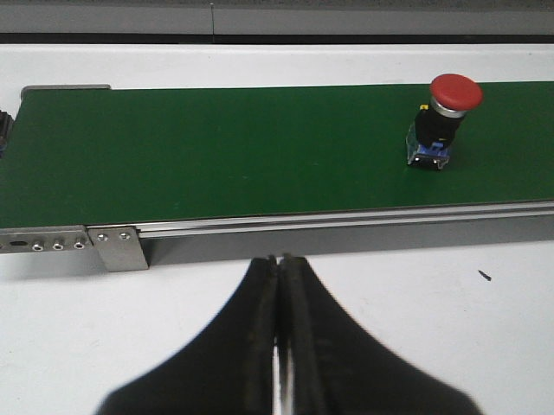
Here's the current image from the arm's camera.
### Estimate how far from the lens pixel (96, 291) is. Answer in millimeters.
352 mm

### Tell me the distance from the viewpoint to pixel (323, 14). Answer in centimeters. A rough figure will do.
55 cm

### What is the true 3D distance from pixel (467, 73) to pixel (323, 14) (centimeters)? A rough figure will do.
20 cm

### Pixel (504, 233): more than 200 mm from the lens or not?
Yes

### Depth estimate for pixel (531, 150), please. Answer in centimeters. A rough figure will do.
38 cm

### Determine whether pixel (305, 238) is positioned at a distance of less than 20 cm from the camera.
No

